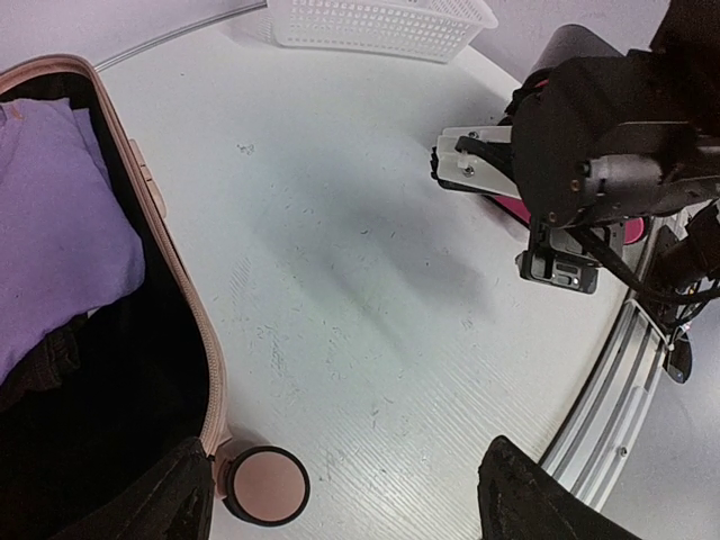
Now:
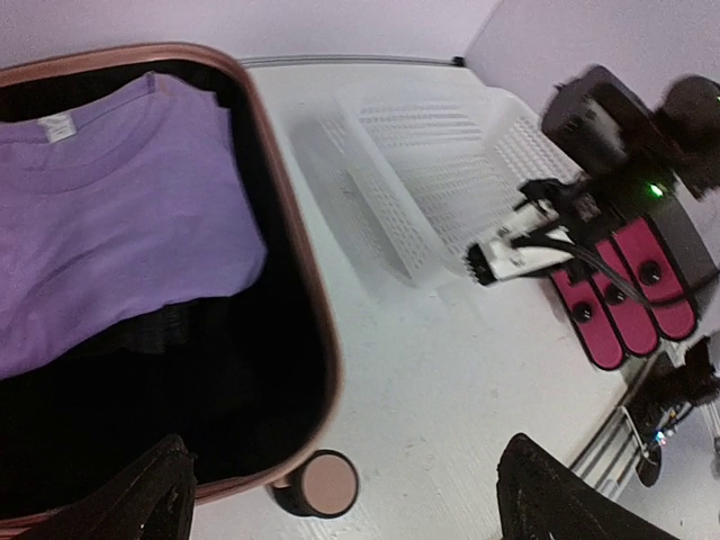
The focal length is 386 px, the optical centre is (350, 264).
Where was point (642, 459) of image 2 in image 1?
[669, 353]
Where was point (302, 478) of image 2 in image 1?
[233, 487]
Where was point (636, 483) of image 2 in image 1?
[667, 382]
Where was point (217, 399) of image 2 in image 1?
[141, 415]
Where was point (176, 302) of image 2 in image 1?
[53, 328]
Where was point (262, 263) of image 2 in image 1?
[141, 256]
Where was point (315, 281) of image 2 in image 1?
[171, 260]
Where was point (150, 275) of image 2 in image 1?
[25, 308]
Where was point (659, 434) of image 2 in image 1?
[681, 325]
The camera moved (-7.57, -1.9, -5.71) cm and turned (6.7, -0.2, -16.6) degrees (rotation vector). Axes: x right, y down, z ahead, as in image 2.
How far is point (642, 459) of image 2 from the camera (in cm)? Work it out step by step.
Match in image 1: (669, 353)
Lens distortion: too large to triangulate
Estimated depth ≈ 40.0 cm
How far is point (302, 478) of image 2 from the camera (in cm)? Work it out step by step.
Match in image 1: (233, 487)
Lens distortion: too large to triangulate
Estimated depth ≈ 24.3 cm
